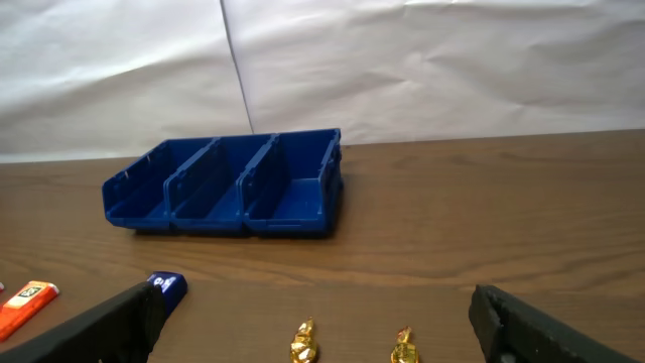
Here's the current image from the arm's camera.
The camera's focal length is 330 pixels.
Viewed through the wrist-mounted camera, the gold candy near 303,344 is displaced vertically from the gripper's boresight by 16.8cm down.
For the fingers to line up with the blue tray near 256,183, the hand should shift 8.6cm to the left.
The along-axis distance from the fingertips to the blue tray works out to 29.1cm.
The gold candy near 303,344 sits 26.8cm from the camera.
Lining my fingers up with the gold candy near 303,344 takes a sideways move of 1.6cm to the left.
